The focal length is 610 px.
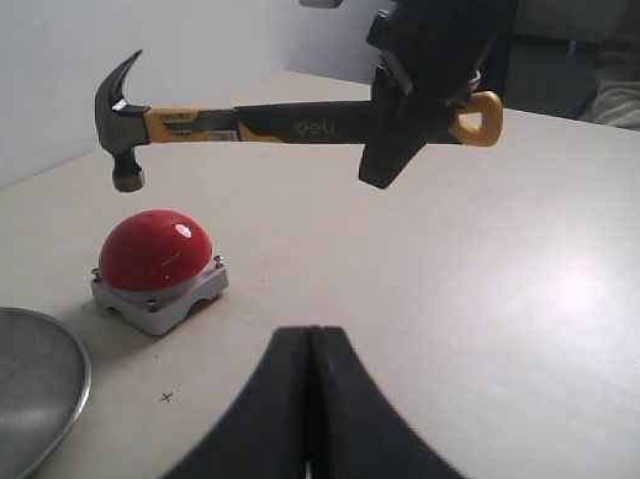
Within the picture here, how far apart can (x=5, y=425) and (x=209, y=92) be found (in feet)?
2.164

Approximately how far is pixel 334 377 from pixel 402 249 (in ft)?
1.666

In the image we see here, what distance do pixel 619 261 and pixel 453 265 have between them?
157 millimetres

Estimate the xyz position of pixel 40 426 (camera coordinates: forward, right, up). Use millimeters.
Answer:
(398, -181, -121)

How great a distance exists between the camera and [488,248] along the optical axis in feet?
1.972

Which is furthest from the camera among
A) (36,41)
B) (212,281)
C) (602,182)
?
(602,182)

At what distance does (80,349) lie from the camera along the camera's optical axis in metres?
0.440

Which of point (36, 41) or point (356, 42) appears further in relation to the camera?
point (356, 42)

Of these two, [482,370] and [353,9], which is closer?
[482,370]

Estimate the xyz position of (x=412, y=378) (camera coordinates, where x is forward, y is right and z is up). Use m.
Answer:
(0.447, 0.067, -0.100)

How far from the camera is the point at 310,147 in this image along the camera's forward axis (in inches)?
32.08

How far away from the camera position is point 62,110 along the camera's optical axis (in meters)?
0.734

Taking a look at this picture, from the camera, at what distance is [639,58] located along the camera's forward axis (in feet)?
3.584

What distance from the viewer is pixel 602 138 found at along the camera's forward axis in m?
0.853

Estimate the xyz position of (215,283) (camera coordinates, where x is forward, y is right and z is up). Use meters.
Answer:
(0.514, -0.089, -0.037)

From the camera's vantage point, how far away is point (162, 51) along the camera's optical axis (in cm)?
84.3

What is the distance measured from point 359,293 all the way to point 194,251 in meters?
0.147

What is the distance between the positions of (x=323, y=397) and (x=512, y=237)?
22.19 inches

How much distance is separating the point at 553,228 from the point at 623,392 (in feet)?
0.757

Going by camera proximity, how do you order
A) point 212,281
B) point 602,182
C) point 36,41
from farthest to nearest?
1. point 602,182
2. point 36,41
3. point 212,281

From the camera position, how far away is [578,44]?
12.990 ft

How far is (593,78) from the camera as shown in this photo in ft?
3.839

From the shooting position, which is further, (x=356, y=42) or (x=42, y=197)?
(x=356, y=42)
